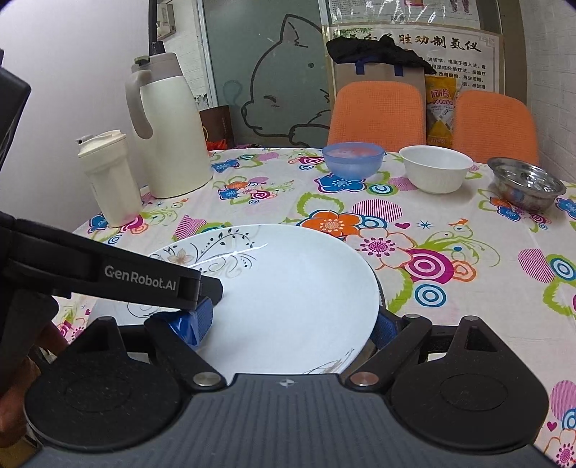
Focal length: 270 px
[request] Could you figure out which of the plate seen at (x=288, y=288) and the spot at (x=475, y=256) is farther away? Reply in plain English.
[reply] Between the spot at (x=475, y=256) and the plate seen at (x=288, y=288), the one that lies farther from the camera is the spot at (x=475, y=256).
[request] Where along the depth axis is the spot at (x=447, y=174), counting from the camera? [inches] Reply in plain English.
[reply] The camera sees the spot at (x=447, y=174) at a depth of 11.5 in.
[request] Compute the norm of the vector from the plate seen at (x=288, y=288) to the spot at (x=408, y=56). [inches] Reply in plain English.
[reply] The straight-line distance between the plate seen at (x=288, y=288) and the spot at (x=408, y=56) is 47.2 in.
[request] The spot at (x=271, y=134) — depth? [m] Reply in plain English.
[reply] Along the camera's viewing axis, the spot at (x=271, y=134) is 1.631 m out.
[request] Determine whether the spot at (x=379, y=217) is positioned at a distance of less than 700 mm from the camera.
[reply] yes
